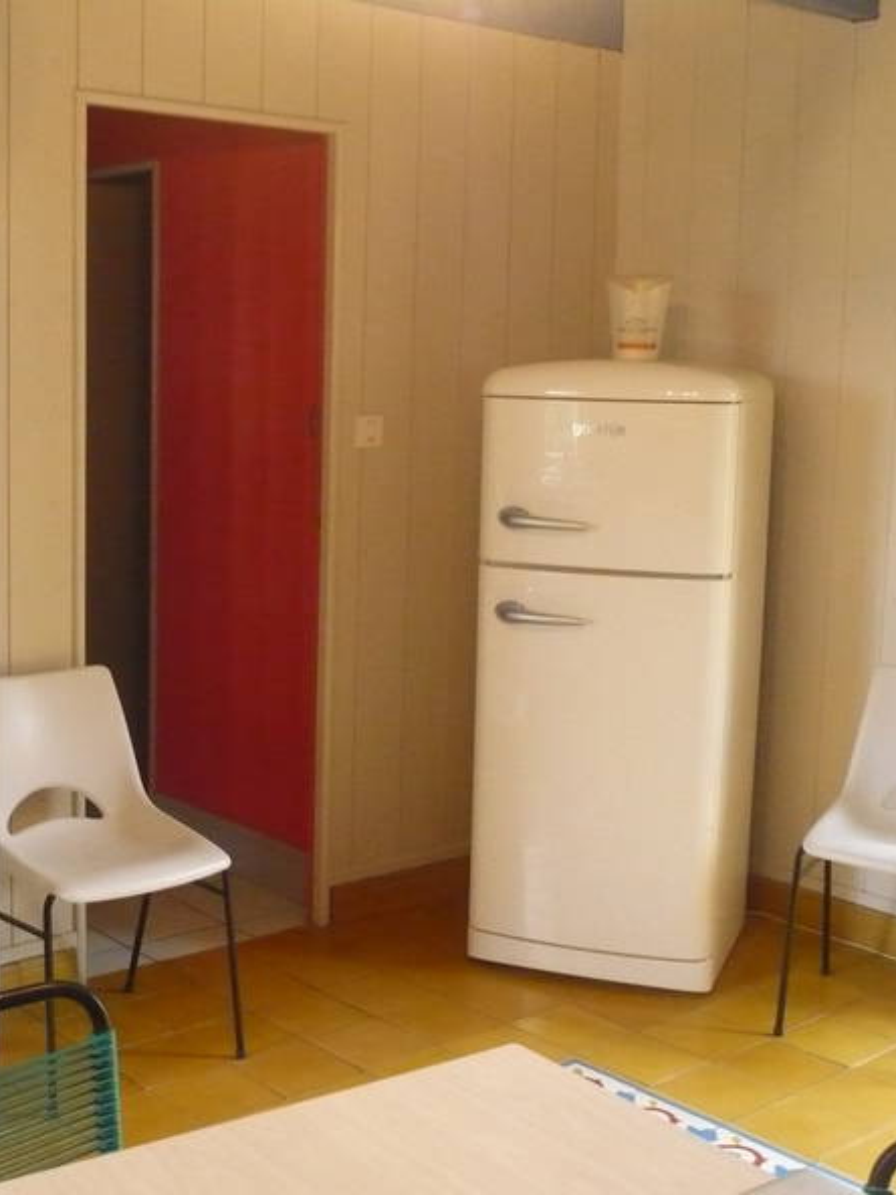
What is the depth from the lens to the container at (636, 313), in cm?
401.9
